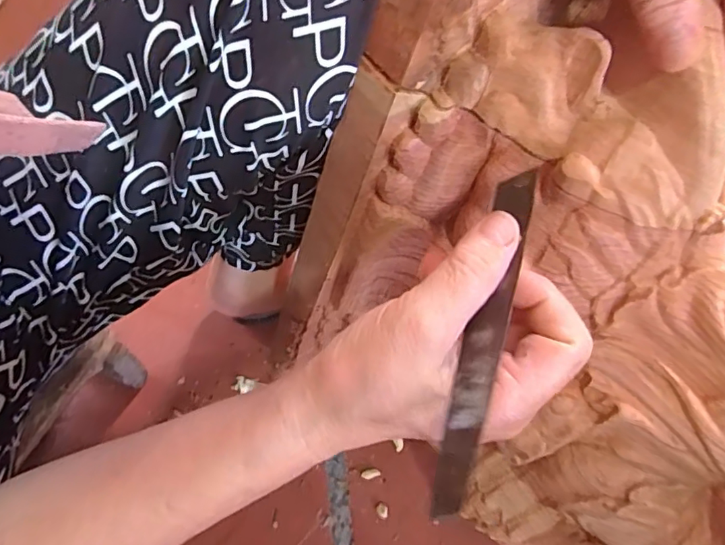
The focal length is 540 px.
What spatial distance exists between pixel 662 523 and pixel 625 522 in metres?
0.018

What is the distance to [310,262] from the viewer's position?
369 millimetres

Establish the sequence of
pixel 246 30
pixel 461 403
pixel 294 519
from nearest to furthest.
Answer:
pixel 461 403 < pixel 246 30 < pixel 294 519

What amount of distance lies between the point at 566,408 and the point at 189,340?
45.6cm

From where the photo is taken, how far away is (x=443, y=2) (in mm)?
215

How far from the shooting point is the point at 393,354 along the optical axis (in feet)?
0.641

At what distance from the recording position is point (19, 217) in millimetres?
314

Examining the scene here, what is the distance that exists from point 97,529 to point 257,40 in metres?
0.223

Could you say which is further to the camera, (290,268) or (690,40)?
(290,268)

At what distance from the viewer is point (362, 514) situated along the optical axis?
49.3 cm

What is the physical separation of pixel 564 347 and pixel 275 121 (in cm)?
16.9

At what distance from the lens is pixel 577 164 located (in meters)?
0.227

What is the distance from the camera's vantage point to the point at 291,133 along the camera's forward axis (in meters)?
0.276

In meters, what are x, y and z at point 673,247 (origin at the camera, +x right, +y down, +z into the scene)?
(0.142, -0.011, 0.246)

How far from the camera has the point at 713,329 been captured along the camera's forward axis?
247 millimetres

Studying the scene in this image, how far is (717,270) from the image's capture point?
24.8cm

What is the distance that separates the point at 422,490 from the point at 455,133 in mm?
363

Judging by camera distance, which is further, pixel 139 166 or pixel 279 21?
pixel 139 166

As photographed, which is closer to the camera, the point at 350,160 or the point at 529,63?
the point at 529,63

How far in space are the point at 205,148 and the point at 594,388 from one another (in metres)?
0.234

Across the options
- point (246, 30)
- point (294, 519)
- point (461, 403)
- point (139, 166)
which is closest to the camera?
point (461, 403)

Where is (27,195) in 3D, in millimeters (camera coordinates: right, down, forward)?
(-192, -44, 307)

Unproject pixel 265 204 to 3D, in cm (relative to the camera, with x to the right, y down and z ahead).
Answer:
(-6.5, -4.6, 36.4)
